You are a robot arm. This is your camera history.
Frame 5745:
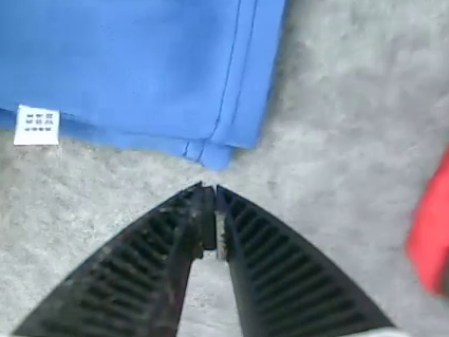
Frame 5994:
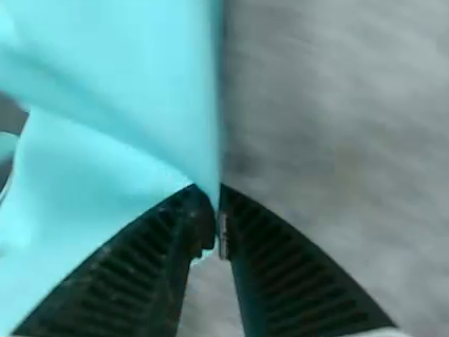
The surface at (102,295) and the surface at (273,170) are 6.9 cm apart.
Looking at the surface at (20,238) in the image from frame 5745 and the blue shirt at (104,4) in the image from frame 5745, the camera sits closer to the blue shirt at (104,4) in the image from frame 5745.
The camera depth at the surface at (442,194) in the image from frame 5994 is 14.7 cm.
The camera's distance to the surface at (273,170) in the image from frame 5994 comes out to 14.7 cm.
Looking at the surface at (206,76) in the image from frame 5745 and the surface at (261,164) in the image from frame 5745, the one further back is the surface at (261,164) in the image from frame 5745.
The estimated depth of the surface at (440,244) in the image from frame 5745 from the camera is 19.4 cm.
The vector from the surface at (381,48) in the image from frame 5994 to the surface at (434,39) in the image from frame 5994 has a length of 1.3 cm.
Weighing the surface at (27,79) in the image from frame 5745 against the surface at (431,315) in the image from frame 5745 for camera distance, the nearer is the surface at (27,79) in the image from frame 5745.
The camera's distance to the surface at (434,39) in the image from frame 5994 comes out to 12.1 cm.
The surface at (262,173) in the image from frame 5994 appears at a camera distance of 14.8 cm.
